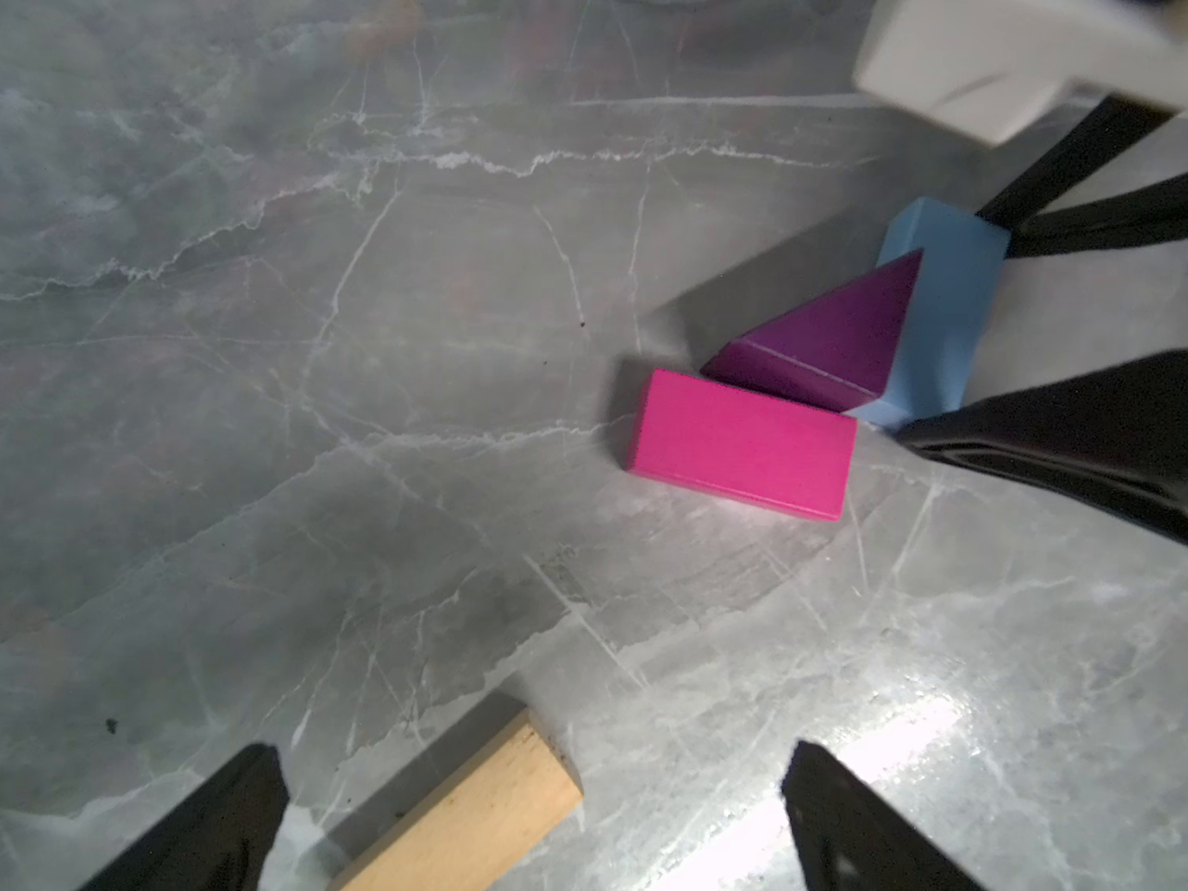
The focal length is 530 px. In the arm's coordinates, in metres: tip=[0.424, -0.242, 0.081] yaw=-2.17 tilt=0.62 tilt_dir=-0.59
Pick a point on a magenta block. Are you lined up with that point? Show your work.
Magenta block: at (742, 445)
Where the gripper would land, going straight down: (547, 683)
Error right in the image ~ 0.057 m
Error up in the image ~ 0.066 m
Image right, in the arm's axes = (cos(yaw), sin(yaw)) = (cos(-2.17), sin(-2.17)) = (-0.564, -0.826)
Image up, in the arm's axes = (-sin(yaw), cos(yaw)) = (0.826, -0.564)
Move = error right * image right + error up * image up = 0.057 * (-0.564, -0.826) + 0.066 * (0.826, -0.564) = (0.022, -0.084) m
Goal = tip + move = (0.424, -0.242) + (0.022, -0.084) = (0.446, -0.326) m
Length of the move = sqrt(0.022**2 + (-0.084)**2) = 0.087 m
Lined up (within 0.02 m)? 0.087 >= 0.02, so no
